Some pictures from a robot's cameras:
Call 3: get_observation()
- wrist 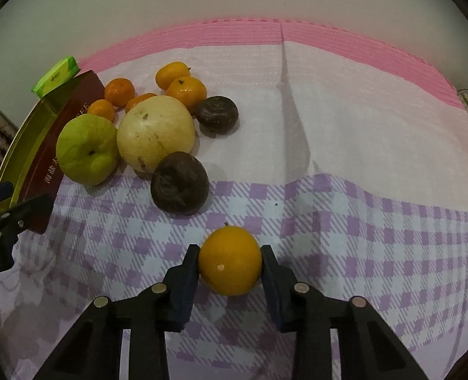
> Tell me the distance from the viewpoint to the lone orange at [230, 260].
9.4 centimeters
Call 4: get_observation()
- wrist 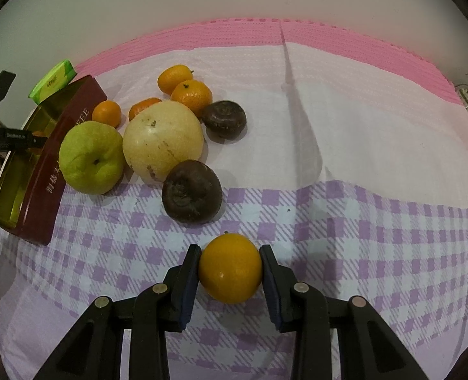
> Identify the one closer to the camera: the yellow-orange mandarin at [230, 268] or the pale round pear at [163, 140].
the yellow-orange mandarin
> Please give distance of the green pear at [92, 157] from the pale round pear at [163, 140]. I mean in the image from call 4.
6.1 centimeters
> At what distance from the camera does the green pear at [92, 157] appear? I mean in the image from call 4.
11.9 centimeters
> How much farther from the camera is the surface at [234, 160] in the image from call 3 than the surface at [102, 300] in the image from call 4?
9.3 centimeters
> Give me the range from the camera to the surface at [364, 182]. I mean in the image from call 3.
13.0 centimeters
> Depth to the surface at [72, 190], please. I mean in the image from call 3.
16.0 centimeters
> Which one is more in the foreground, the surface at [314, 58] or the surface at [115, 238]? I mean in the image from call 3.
the surface at [115, 238]
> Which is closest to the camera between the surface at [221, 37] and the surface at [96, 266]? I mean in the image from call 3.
the surface at [96, 266]
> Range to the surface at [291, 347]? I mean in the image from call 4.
9.2 centimeters
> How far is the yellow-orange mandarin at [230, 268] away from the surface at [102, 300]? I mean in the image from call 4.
6.2 centimeters
